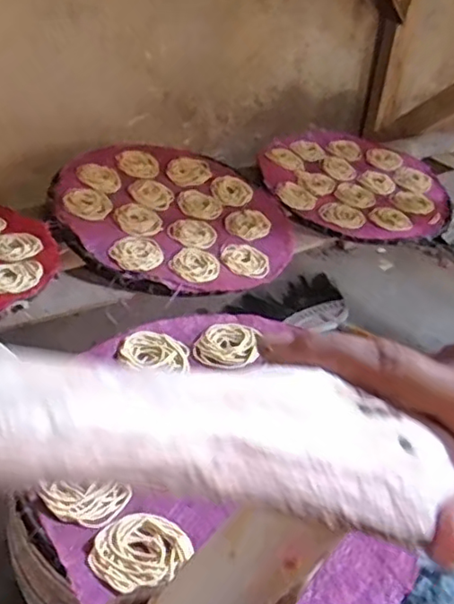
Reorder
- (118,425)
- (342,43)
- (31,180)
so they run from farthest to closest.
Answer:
(342,43)
(31,180)
(118,425)

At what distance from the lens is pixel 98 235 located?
84.7cm

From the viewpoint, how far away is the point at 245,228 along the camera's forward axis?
3.064 ft

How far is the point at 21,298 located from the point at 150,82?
65.8cm

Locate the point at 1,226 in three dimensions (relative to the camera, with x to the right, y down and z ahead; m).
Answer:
(-0.288, -0.097, 0.793)

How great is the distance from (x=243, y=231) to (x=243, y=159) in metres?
0.499

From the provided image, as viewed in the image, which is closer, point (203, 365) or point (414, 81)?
point (203, 365)

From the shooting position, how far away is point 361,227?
99.7cm

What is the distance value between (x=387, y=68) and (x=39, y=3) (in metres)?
0.793

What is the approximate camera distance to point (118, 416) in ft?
0.385

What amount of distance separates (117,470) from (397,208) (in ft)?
3.369

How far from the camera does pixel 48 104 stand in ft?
3.575

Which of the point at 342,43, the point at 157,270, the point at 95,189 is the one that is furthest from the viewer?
the point at 342,43

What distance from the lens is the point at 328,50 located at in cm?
130.6

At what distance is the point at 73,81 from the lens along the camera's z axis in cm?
108.5

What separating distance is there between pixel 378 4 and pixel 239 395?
4.386 ft

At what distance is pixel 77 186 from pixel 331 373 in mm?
779

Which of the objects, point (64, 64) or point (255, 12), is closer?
point (64, 64)

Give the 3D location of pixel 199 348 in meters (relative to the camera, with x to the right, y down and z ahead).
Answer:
(-0.028, 0.049, 0.647)

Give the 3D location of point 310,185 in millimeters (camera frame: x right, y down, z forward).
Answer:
(148, -205, 1071)

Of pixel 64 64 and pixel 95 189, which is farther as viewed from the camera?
pixel 64 64

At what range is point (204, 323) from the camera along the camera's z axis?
0.688m

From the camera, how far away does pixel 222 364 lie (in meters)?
0.635
